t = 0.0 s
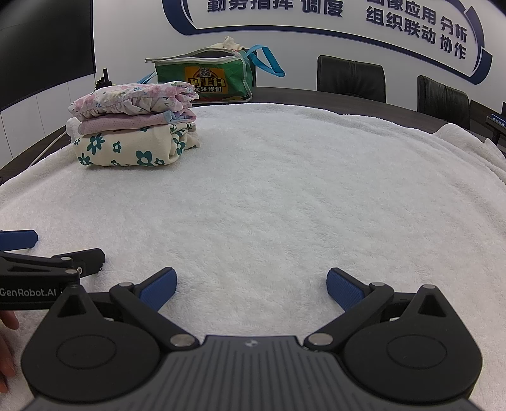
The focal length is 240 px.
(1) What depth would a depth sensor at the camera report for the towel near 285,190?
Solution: about 0.222 m
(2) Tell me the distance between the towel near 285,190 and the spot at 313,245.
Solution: about 0.072 m
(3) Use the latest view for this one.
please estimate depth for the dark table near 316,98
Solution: about 0.643 m
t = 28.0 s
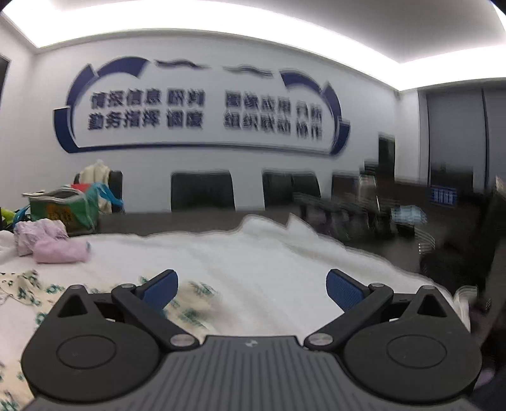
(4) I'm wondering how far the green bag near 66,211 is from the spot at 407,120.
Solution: about 4.448 m
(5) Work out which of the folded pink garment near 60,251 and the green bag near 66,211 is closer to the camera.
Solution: the folded pink garment
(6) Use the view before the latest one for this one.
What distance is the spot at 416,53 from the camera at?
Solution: about 1.559 m
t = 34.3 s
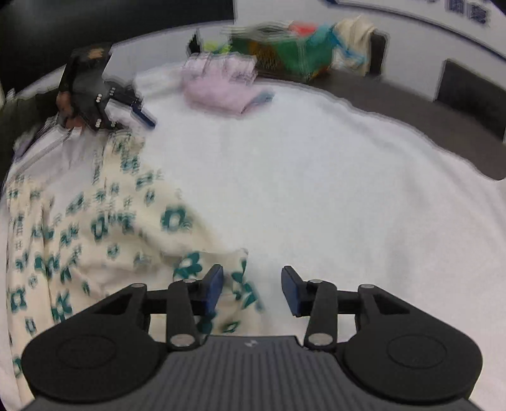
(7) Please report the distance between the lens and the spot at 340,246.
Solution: about 0.178 m
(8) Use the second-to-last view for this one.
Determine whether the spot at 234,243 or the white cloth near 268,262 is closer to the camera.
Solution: the white cloth near 268,262
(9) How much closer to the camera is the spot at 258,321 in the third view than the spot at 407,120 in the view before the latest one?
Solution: 3.060 m
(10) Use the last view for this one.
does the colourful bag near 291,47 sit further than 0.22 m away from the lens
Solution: yes
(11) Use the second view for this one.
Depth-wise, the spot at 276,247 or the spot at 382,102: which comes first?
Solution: the spot at 276,247
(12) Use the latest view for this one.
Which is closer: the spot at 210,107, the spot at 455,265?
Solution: the spot at 455,265
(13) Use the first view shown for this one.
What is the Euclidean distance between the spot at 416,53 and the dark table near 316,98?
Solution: about 2.177 m
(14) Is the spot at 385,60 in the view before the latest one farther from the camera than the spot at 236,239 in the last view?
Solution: yes
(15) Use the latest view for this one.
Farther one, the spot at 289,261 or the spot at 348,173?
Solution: the spot at 348,173
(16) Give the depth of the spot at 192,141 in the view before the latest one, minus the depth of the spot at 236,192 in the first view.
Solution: 2.243 m
